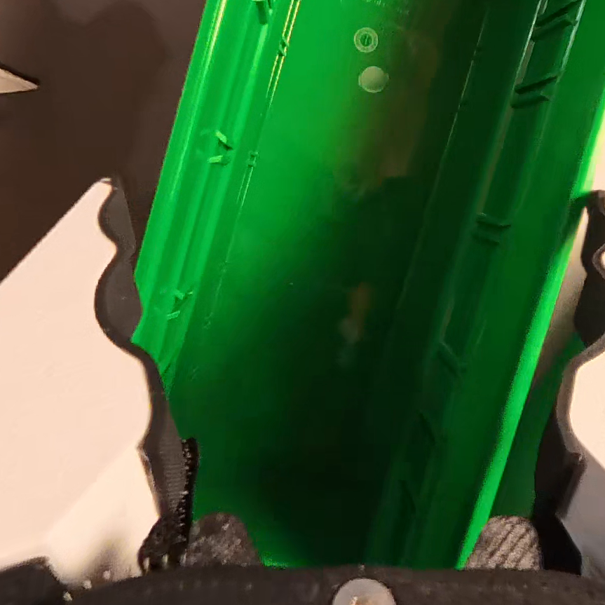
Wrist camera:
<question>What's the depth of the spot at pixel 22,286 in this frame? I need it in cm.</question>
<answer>It's 9.9 cm away.</answer>
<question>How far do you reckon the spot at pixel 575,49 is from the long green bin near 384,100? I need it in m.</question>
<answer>Best guess: 0.083 m.</answer>
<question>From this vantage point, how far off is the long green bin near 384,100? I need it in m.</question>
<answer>Looks like 0.211 m.</answer>
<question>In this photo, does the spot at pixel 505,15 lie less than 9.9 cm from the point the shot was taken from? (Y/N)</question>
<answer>N</answer>
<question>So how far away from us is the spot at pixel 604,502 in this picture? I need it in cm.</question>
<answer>Roughly 6.6 cm.</answer>
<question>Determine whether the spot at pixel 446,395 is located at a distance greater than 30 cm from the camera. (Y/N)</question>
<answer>N</answer>
